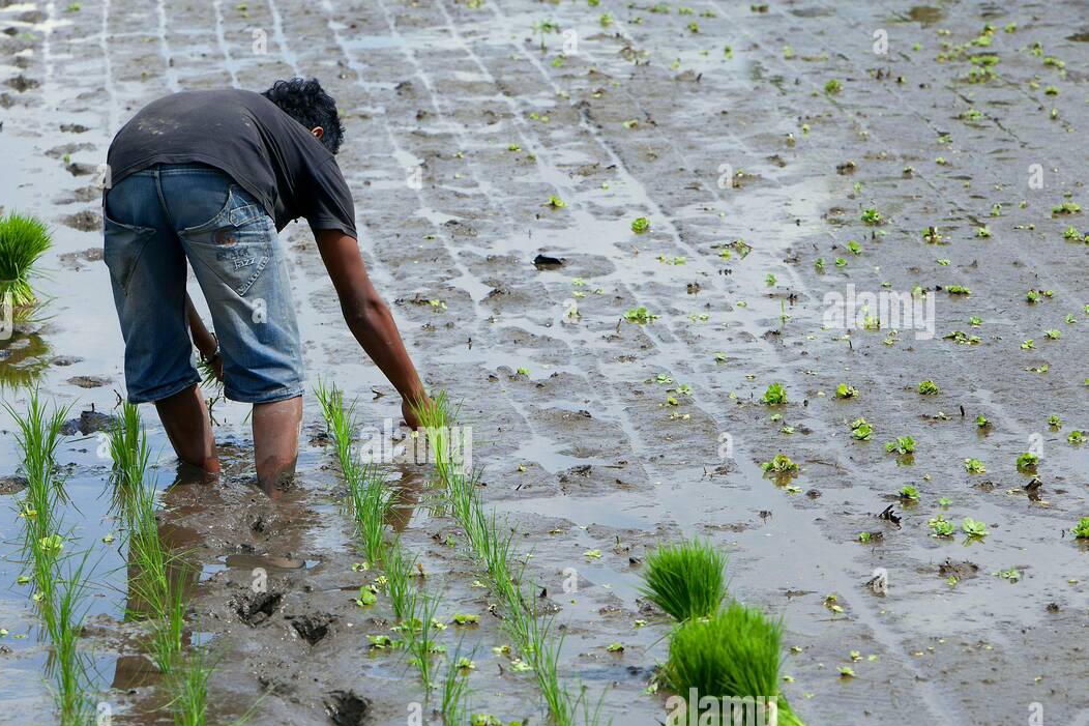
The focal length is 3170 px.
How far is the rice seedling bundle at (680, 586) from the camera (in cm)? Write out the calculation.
Endpoints: (643, 582), (727, 582)
Real span ≈ 22.8 cm
Span in the image = 727 - 643 = 84 px
Distance from the camera = focal length * real span / span in the image = 3170 * 22.8 / 84 = 860.4 cm
